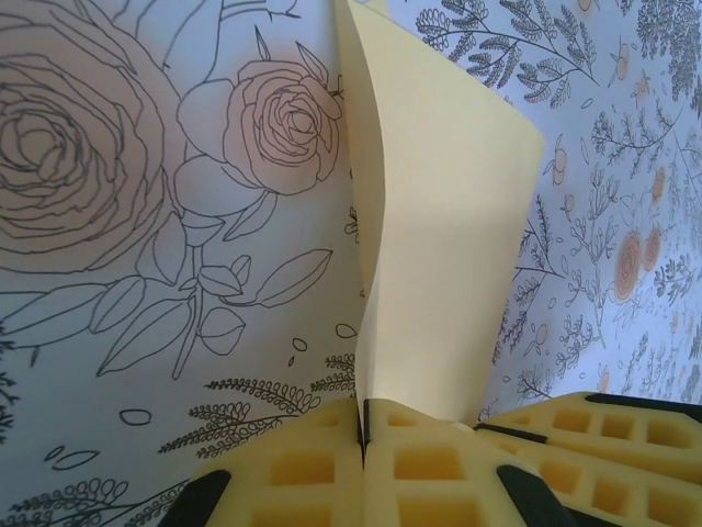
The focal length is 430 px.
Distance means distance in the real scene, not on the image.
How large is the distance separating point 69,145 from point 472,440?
3.06 inches

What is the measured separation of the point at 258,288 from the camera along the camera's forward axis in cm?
8.7

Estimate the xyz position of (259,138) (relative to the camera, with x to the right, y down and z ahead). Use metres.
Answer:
(-0.018, -0.024, 0.082)

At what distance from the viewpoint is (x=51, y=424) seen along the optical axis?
2.61 inches

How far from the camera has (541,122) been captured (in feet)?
0.489

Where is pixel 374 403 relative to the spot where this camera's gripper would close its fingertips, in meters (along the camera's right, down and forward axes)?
(0.002, -0.006, -0.007)

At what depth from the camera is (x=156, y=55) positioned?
0.224ft

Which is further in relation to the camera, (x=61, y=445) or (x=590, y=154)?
(x=590, y=154)

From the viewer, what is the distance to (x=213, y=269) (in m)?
0.080

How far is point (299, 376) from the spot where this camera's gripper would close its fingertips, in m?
0.017

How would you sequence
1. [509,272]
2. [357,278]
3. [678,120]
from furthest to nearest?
[678,120] → [509,272] → [357,278]

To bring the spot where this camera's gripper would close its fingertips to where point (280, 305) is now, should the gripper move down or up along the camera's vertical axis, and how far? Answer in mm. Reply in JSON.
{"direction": "up", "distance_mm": 26}

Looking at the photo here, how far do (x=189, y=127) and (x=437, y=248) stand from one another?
70 millimetres

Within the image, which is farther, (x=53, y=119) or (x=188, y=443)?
(x=188, y=443)

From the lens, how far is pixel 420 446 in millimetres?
70

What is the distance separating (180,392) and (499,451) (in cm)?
5.7

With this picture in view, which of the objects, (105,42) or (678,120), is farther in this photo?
(678,120)

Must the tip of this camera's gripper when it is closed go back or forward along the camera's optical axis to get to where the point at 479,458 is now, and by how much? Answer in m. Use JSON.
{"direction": "back", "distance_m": 0.028}

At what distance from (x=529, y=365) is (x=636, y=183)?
0.124 m

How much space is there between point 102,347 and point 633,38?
23.7cm

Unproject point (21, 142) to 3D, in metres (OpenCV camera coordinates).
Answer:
(-0.047, -0.017, 0.059)

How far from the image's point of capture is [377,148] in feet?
0.329

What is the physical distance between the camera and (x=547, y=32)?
0.471ft

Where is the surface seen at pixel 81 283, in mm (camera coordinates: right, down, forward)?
(-43, 3, 66)

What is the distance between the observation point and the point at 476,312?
0.135m

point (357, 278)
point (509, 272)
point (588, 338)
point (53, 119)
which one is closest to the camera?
point (53, 119)

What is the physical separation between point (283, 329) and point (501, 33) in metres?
0.108
